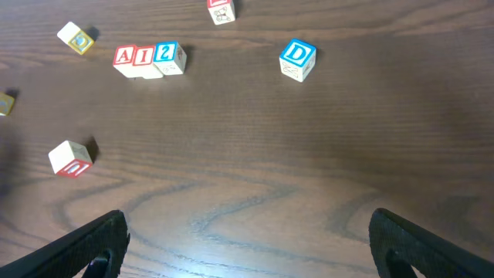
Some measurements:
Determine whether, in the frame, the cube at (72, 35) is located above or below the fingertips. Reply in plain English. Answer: The cube at (72, 35) appears above the fingertips in the frame.
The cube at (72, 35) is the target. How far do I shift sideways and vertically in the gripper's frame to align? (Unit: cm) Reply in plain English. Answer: Aligning the claw with the cube at (72, 35) in the gripper's frame takes 25.4cm left and 5.6cm up.
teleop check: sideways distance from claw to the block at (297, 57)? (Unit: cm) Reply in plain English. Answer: The side offset from the fingertips to the block at (297, 57) works out to 5.6cm right.
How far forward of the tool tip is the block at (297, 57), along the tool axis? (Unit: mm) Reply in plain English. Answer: The gripper's remaining advance to be level with the block at (297, 57) is 211mm.
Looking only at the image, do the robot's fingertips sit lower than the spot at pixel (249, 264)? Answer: No.
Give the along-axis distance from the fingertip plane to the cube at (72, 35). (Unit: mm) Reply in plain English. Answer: Ignoring sideways offset, the cube at (72, 35) is ahead of the fingertips along the tool axis by 319mm.
